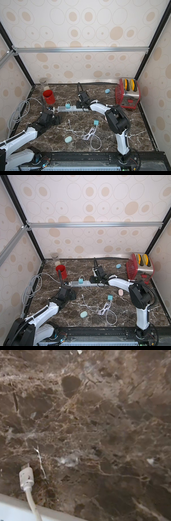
From where the picture was taken, pixel (112, 391) is about 175 millimeters away.
Between pixel (123, 422) and pixel (125, 409), the distance is 9 millimeters.
Looking through the camera, pixel (125, 409) is about 170 millimeters away.
Seen from the camera, pixel (78, 474) lies at a depth of 167 millimeters.
The camera depth at pixel (26, 470) is 170 millimeters.
The camera is separated from pixel (22, 432) by 183 millimeters.
The distance between the camera and pixel (123, 422) comes out to 169 millimeters.
